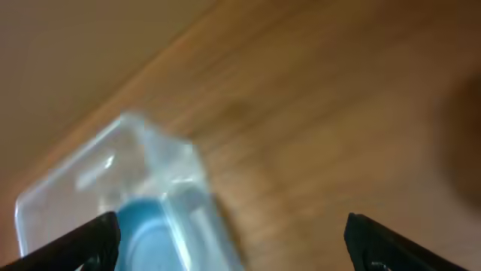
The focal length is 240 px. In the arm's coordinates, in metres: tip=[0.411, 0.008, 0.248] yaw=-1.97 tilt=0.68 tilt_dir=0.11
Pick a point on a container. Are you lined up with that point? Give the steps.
Container: at (113, 173)
Going straight down, the gripper lands at: (309, 187)
Error right in the image ≈ -0.296 m
Error up in the image ≈ 0.016 m
Image right, in the arm's axes = (cos(yaw), sin(yaw)) = (cos(-1.97), sin(-1.97)) = (-0.389, -0.921)
Image up, in the arm's axes = (-sin(yaw), cos(yaw)) = (0.921, -0.389)
Move = error right × image right + error up × image up = -0.296 × (-0.389, -0.921) + 0.016 × (0.921, -0.389) = (0.130, 0.266) m
Goal = tip + move = (0.411, 0.008) + (0.130, 0.266) = (0.541, 0.274) m
Distance to move = √(0.130² + 0.266²) = 0.296 m
Lined up (within 0.02 m)? 0.296 ≥ 0.02, so no
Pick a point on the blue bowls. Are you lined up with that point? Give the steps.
Blue bowls: at (146, 237)
Going straight down, the gripper lands at: (309, 187)
Error right in the image ≈ -0.272 m
Error up in the image ≈ -0.092 m
Image right, in the arm's axes = (cos(yaw), sin(yaw)) = (cos(-1.97), sin(-1.97)) = (-0.389, -0.921)
Image up, in the arm's axes = (-sin(yaw), cos(yaw)) = (0.921, -0.389)
Move = error right × image right + error up × image up = -0.272 × (-0.389, -0.921) + (-0.092) × (0.921, -0.389) = (0.021, 0.286) m
Goal = tip + move = (0.411, 0.008) + (0.021, 0.286) = (0.432, 0.294) m
Distance to move = √(0.021² + 0.286²) = 0.287 m
Lined up (within 0.02 m)? 0.287 ≥ 0.02, so no
